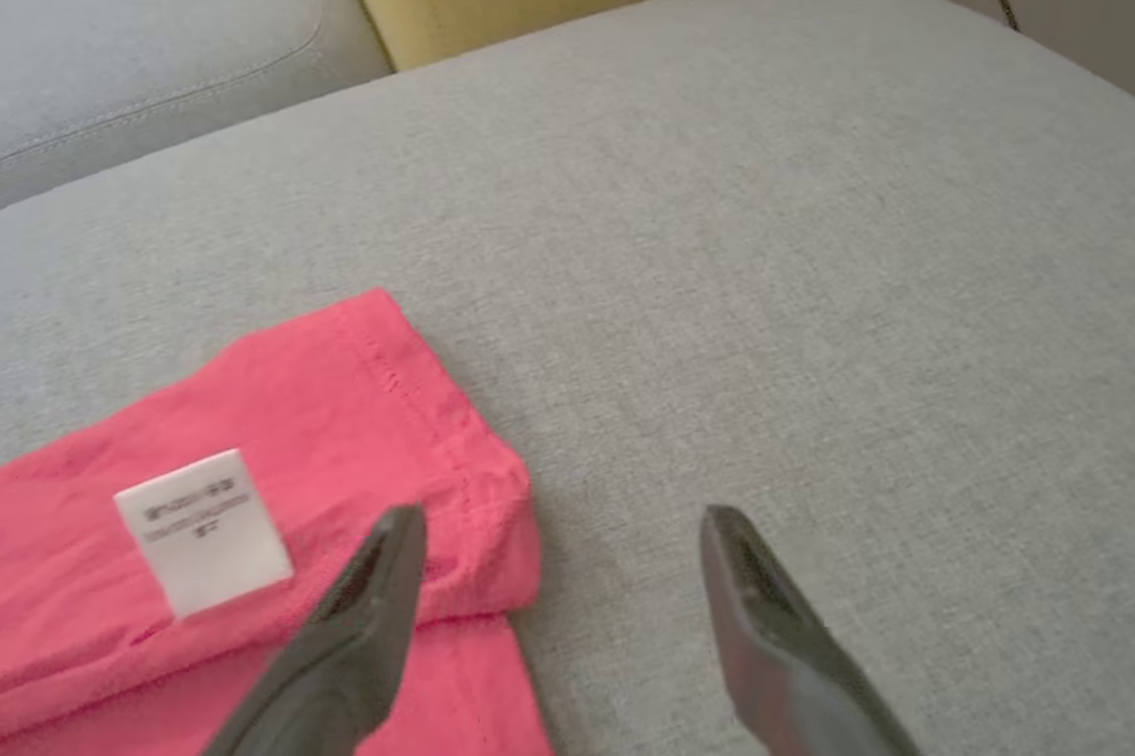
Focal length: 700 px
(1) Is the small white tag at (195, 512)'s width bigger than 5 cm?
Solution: no
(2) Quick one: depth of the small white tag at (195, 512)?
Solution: 0.15 m
